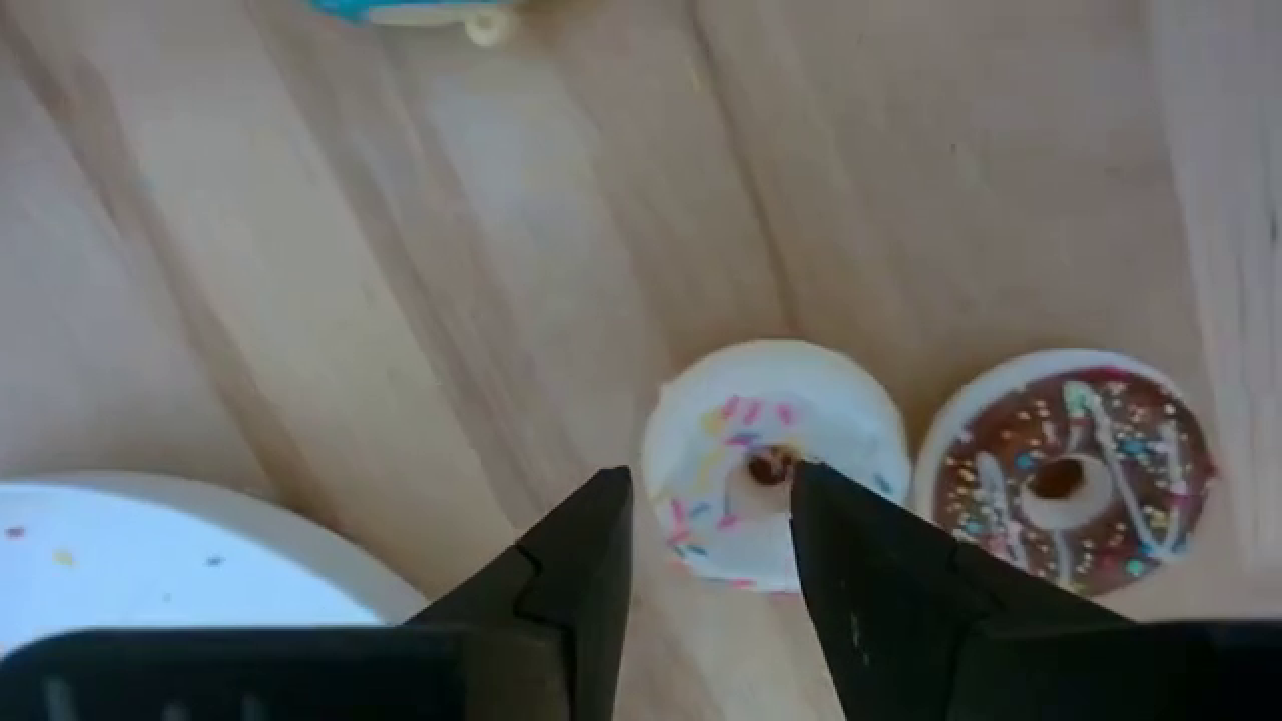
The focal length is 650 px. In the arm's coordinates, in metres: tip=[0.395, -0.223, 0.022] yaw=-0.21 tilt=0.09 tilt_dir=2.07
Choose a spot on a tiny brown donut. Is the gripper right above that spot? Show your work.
Tiny brown donut: at (1066, 475)
Going straight down, the gripper lands at: (705, 466)
Offset right in the image ≈ 0.065 m
Offset up in the image ≈ -0.003 m
Image right, in the arm's axes = (cos(yaw), sin(yaw)) = (cos(-0.21), sin(-0.21)) = (0.978, -0.208)
Image up, in the arm's axes = (-sin(yaw), cos(yaw)) = (0.208, 0.978)
Move = offset right · image right + offset up · image up = 0.065 · (0.978, -0.208) + (-0.003) · (0.208, 0.978) = (0.063, -0.016) m
Goal = tip + move = (0.395, -0.223) + (0.063, -0.016) = (0.458, -0.239) m
Length of the move = √(0.063² + (-0.016)²) = 0.065 m
Lined up (within 0.02 m)? 0.065 ≥ 0.02, so no
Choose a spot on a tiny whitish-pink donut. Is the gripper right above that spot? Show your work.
Tiny whitish-pink donut: at (772, 465)
Going straight down, the gripper lands at: (705, 466)
Offset right in the image ≈ 0.013 m
Offset up in the image ≈ -0.001 m
Image right, in the arm's axes = (cos(yaw), sin(yaw)) = (cos(-0.21), sin(-0.21)) = (0.978, -0.208)
Image up, in the arm's axes = (-sin(yaw), cos(yaw)) = (0.208, 0.978)
Move = offset right · image right + offset up · image up = 0.013 · (0.978, -0.208) + (-0.001) · (0.208, 0.978) = (0.013, -0.004) m
Goal = tip + move = (0.395, -0.223) + (0.013, -0.004) = (0.408, -0.227) m
Length of the move = √(0.013² + (-0.004)²) = 0.014 m
Lined up (within 0.02 m)? 0.014 < 0.02, so yes
